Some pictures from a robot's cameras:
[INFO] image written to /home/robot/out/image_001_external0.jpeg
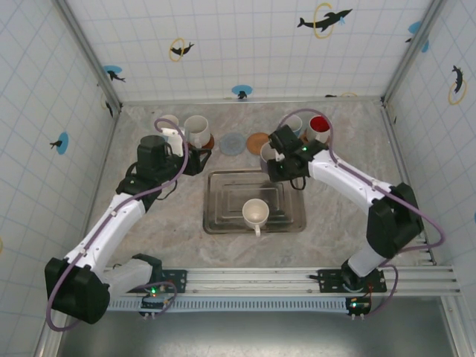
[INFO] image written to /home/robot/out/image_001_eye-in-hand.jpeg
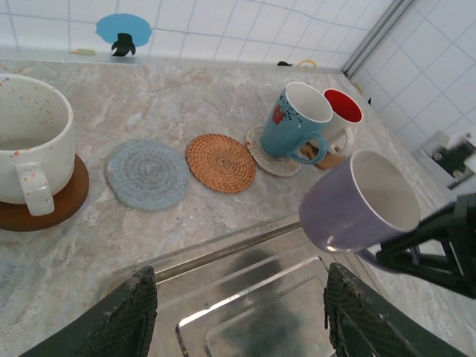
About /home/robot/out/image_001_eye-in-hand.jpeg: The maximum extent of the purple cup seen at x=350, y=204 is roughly 11.3 centimeters.
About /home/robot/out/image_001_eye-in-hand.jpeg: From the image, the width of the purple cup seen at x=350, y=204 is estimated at 7.9 centimeters.
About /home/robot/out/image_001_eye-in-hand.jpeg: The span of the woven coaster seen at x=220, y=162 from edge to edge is 10.9 centimeters.
